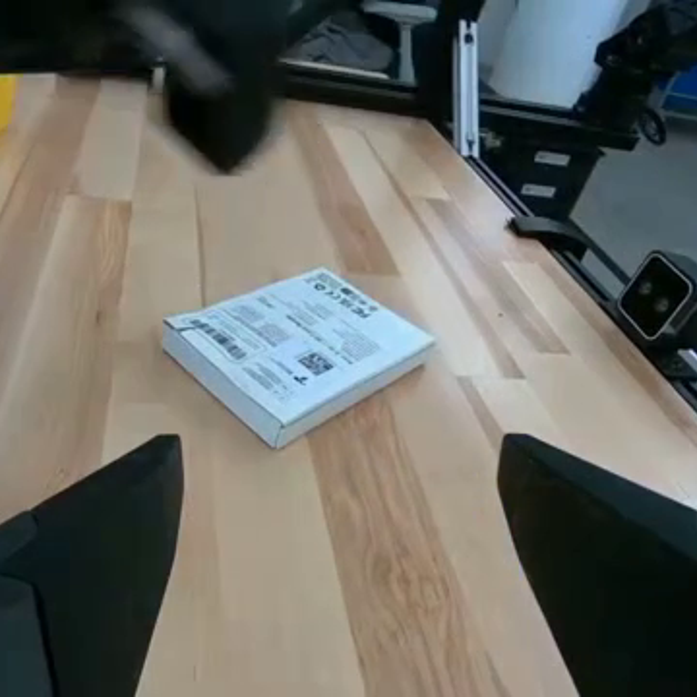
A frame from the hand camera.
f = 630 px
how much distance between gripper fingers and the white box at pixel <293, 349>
0.221 meters in a straight line.

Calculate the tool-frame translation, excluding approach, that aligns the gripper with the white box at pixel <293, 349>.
You'd move 0.010 meters to the left and 0.055 meters down.

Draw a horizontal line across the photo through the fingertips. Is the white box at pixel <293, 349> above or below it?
In the photo, the white box at pixel <293, 349> is above the fingertips.

